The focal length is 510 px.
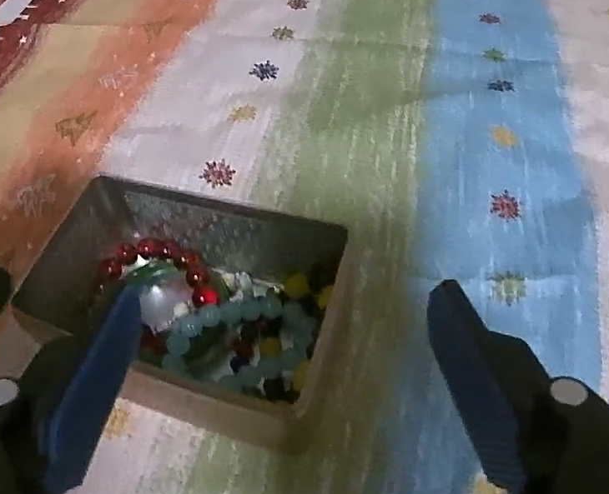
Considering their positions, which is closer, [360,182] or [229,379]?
[229,379]

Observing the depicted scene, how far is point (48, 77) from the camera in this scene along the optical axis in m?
0.420

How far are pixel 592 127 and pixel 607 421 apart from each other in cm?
33.5

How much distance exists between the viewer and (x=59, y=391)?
8.1 centimetres

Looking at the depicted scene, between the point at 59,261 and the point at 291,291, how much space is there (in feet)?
0.400

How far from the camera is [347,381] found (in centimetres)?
25.3

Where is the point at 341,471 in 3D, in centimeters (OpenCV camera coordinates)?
(1.8, 10.7, 22.7)

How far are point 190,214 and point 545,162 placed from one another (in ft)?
0.771

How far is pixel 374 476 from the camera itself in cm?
22.4

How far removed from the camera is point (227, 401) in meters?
0.183

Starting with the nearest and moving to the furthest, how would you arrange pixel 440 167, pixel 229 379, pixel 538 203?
pixel 229 379, pixel 538 203, pixel 440 167

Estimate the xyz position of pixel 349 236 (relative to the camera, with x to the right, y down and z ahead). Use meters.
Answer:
(0.020, -0.005, 0.222)

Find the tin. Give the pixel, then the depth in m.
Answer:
(203, 207), 0.249 m

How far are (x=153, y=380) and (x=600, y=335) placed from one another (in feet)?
0.745

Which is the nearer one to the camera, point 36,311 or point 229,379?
point 36,311

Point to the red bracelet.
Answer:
(153,248)

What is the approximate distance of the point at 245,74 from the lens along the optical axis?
0.397 m

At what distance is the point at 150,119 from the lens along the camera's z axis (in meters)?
0.371

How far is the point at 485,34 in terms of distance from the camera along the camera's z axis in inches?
16.17
